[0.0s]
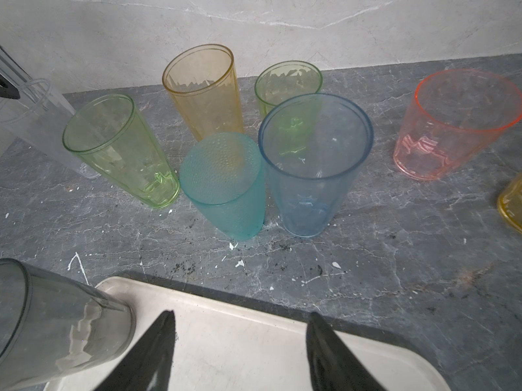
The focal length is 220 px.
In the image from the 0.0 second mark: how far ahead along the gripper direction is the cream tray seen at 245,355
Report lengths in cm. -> 6.9 cm
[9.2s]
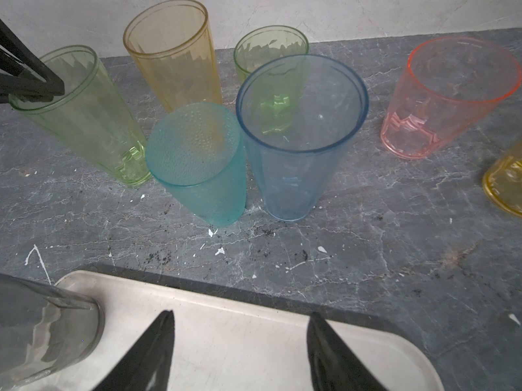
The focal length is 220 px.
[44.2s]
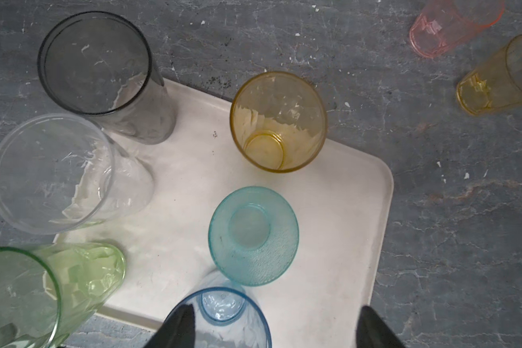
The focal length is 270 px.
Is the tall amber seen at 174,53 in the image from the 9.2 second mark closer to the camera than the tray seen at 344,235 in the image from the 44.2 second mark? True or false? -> true
